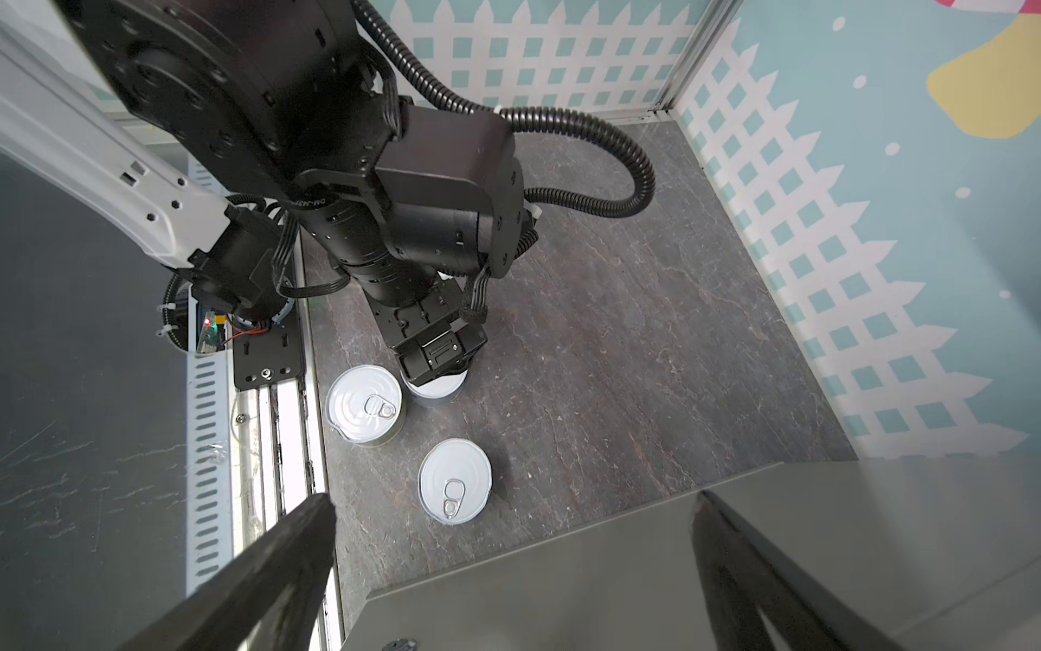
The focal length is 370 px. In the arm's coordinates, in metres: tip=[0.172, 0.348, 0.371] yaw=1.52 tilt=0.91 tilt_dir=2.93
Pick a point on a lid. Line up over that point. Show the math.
Lid: at (457, 468)
Going straight down, the gripper lands at: (445, 497)
Gap right in the picture ≈ 0.010 m
Gap up in the picture ≈ 0.026 m
Picture right, in the arm's axes = (cos(yaw), sin(yaw)) = (cos(1.52), sin(1.52)) = (0.051, 0.999)
Picture up, in the arm's axes = (-sin(yaw), cos(yaw)) = (-0.999, 0.051)
Move = gap right · picture right + gap up · picture up = 0.010 · (0.051, 0.999) + 0.026 · (-0.999, 0.051) = (-0.025, 0.011) m
Goal = tip + move = (0.172, 0.348) + (-0.025, 0.011) = (0.147, 0.359) m
Length of the move = √((-0.025)² + 0.011²) = 0.027 m
Lined up to begin with (within 0.02 m)? 0.027 ≥ 0.02, so no
